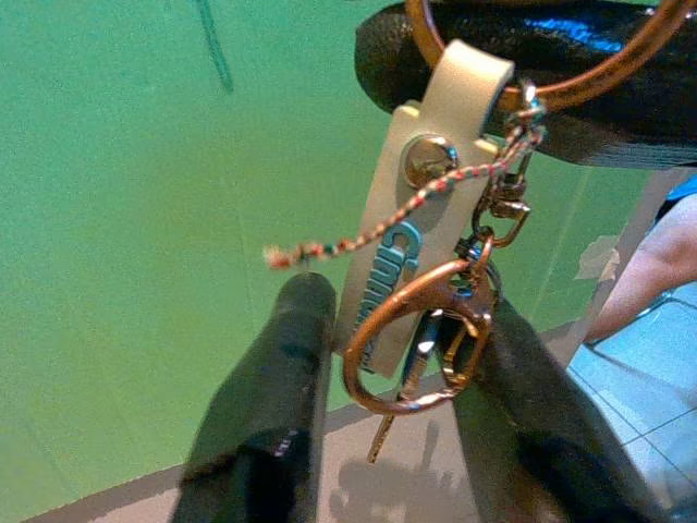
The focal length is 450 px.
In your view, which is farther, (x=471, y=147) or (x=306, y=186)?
(x=306, y=186)

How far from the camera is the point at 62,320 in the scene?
227mm

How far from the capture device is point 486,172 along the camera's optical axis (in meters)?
0.067

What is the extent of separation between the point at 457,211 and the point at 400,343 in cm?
2.6

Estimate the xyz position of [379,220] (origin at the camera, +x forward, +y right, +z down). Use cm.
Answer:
(7.6, 0.5, -0.7)

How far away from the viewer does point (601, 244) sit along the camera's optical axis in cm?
41.4

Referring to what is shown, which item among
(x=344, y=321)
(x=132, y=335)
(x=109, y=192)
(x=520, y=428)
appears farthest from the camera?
(x=132, y=335)

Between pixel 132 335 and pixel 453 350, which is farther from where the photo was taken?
pixel 132 335

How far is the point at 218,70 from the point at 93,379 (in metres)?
0.191

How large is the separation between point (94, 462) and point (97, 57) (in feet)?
0.866

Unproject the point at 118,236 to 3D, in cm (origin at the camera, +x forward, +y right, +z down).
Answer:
(21.3, -11.3, -1.1)

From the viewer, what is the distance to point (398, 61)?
7.1cm

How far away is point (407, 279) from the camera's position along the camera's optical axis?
7.5cm

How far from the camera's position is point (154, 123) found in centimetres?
19.0

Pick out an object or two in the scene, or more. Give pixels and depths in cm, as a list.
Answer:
- keys (436, 328): 7.6 cm

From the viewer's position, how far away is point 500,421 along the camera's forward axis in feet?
0.212

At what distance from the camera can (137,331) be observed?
0.251 m

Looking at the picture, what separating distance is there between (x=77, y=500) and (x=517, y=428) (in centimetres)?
37.1
